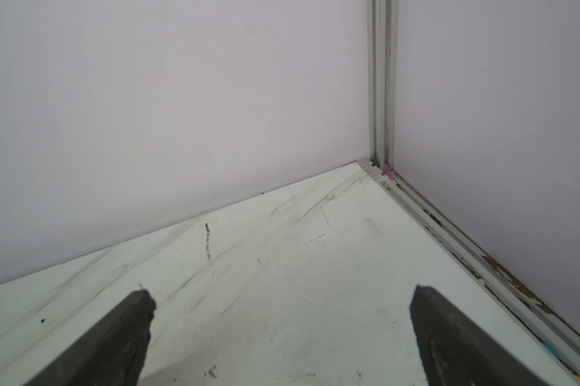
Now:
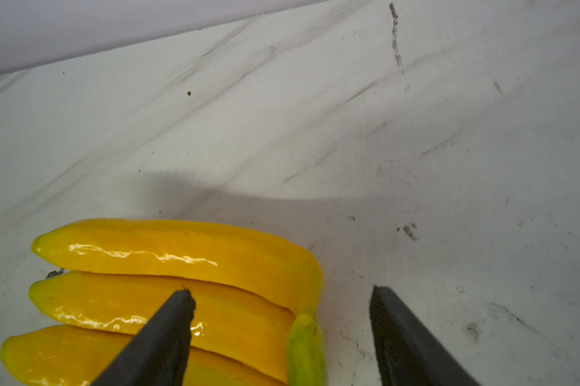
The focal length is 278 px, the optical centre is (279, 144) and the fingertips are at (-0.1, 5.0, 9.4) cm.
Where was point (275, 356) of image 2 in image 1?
out of view
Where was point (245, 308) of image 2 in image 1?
out of view
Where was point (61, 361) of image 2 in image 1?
out of view
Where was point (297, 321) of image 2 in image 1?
out of view
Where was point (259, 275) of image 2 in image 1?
out of view
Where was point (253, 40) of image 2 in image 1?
[110, 263]
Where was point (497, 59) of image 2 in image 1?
[258, 246]
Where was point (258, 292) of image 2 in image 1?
out of view
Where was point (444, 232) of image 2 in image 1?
[232, 363]
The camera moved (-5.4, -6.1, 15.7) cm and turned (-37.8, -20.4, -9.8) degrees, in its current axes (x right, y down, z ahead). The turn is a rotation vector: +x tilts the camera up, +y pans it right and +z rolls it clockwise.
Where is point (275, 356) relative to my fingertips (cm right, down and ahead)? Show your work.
In image 1: out of view, so can't triangulate
Estimated depth ≈ 13.6 cm
Right of the camera ≈ -0.2 cm
Down from the camera ≈ 9.7 cm
Offset = (right, down, depth) − fingertips = (-0.2, 9.7, 13.6) − (-0.1, 5.0, 9.4) = (-0.1, 4.7, 4.2) cm
Between the fingers? no
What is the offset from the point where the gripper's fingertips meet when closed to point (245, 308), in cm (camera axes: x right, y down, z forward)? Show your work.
In image 1: out of view, so can't triangulate
Estimated depth ≈ 15.1 cm
Right of the camera ≈ -1.8 cm
Down from the camera ≈ 8.3 cm
Offset = (right, down, depth) − fingertips = (-1.8, 8.3, 15.1) − (-0.1, 5.0, 9.4) = (-1.7, 3.3, 5.7) cm
Between the fingers? no
